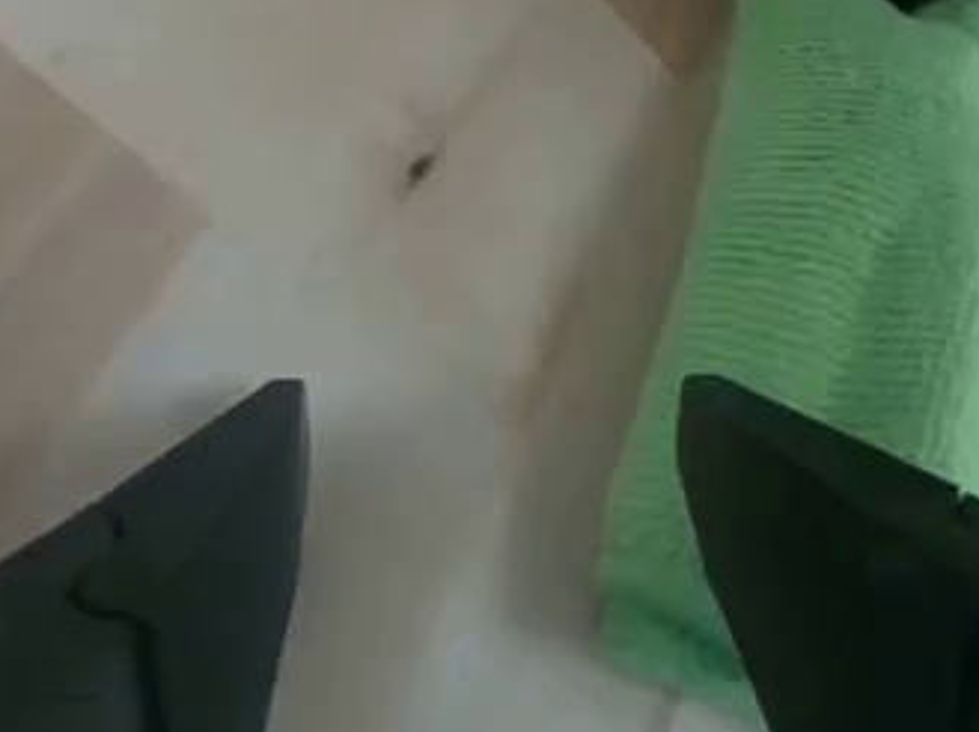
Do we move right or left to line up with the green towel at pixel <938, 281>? Aligning the TCP with the green towel at pixel <938, 281> requires a shift to the right.
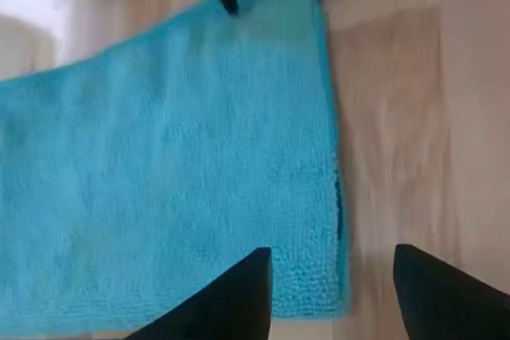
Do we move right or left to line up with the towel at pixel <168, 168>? Aligning the TCP with the towel at pixel <168, 168> requires a shift to the left.
